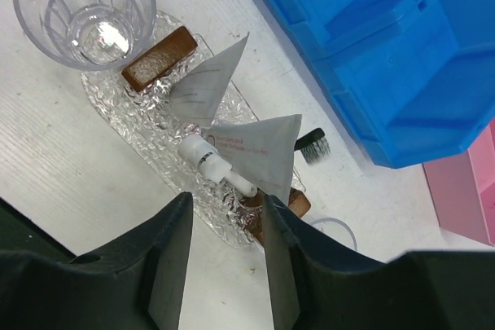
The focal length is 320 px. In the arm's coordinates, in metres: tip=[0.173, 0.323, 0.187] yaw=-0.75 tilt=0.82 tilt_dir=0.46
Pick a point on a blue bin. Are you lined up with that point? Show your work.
Blue bin: pixel (360, 28)
Spot straight below the gripper: (164, 158)
Gap right in the image ~ 0.160 m
Gap up in the image ~ 0.120 m
Image right, in the arm's axes = (cos(yaw), sin(yaw)) = (cos(-0.75), sin(-0.75)) = (0.732, -0.682)
Image up, in the arm's axes = (-sin(yaw), cos(yaw)) = (0.682, 0.732)
Move = gap right * image right + gap up * image up = 0.160 * (0.732, -0.682) + 0.120 * (0.682, 0.732) = (0.199, -0.021) m
Goal = tip + move = (0.173, 0.323) + (0.199, -0.021) = (0.372, 0.302) m
Length of the move = sqrt(0.199**2 + (-0.021)**2) = 0.200 m
Lined up (within 0.02 m)? 0.200 >= 0.02, so no
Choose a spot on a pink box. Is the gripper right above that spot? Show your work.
Pink box: pixel (461, 179)
Spot straight below the gripper: (164, 158)
Gap right in the image ~ 0.365 m
Gap up in the image ~ -0.033 m
Image right, in the arm's axes = (cos(yaw), sin(yaw)) = (cos(-0.75), sin(-0.75)) = (0.732, -0.682)
Image up, in the arm's axes = (-sin(yaw), cos(yaw)) = (0.682, 0.732)
Move = gap right * image right + gap up * image up = 0.365 * (0.732, -0.682) + (-0.033) * (0.682, 0.732) = (0.245, -0.273) m
Goal = tip + move = (0.173, 0.323) + (0.245, -0.273) = (0.418, 0.050) m
Length of the move = sqrt(0.245**2 + (-0.273)**2) = 0.367 m
Lined up (within 0.02 m)? 0.367 >= 0.02, so no
